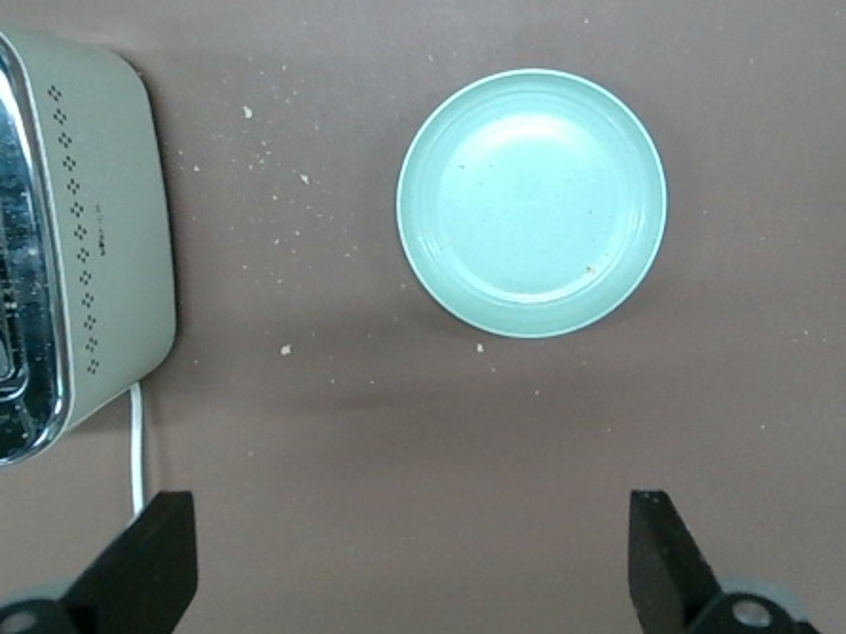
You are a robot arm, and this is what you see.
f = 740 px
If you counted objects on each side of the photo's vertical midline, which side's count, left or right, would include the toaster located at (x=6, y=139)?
left

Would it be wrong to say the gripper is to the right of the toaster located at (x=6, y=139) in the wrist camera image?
no

